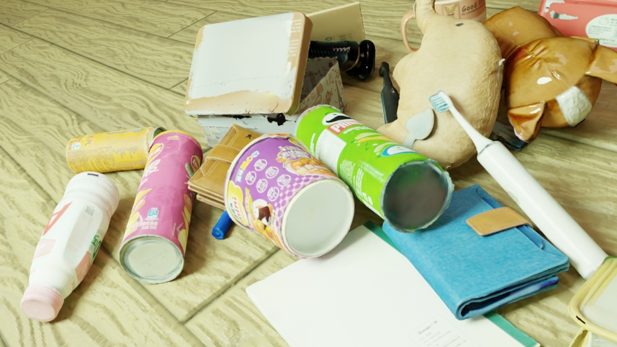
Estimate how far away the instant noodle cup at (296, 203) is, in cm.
59.9
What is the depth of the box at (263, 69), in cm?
80.1
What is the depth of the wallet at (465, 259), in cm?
53.1
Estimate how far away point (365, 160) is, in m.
0.591
